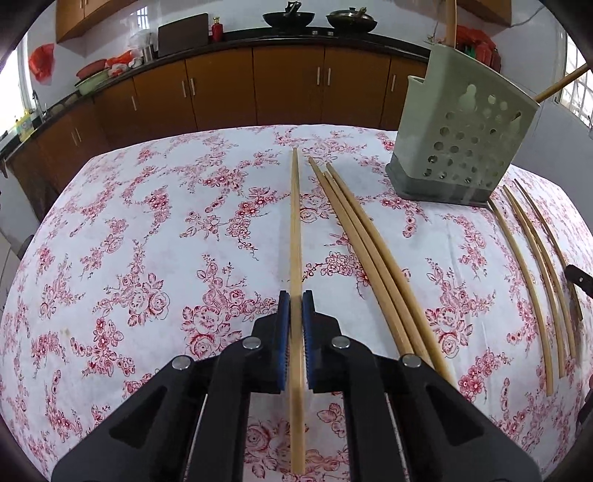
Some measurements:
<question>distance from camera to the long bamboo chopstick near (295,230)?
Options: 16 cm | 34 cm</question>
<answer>16 cm</answer>
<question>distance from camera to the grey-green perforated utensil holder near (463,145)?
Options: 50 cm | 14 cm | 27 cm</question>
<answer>14 cm</answer>
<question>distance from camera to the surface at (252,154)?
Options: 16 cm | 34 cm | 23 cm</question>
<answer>23 cm</answer>
